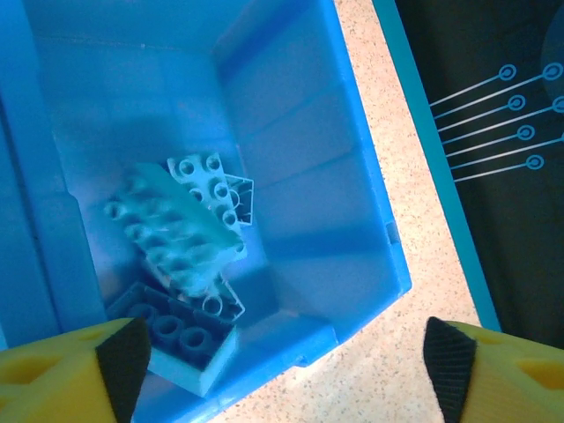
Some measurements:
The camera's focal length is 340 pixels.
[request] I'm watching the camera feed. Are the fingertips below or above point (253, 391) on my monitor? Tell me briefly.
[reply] In the image, the fingertips are above point (253, 391).
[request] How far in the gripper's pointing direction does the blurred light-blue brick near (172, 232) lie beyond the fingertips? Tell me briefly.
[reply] Approximately 0.074 m.
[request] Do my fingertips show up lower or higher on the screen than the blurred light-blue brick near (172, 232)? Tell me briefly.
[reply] The fingertips are lower in the photo.
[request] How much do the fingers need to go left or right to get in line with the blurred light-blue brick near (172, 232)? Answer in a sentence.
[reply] It's 0.055 m left.
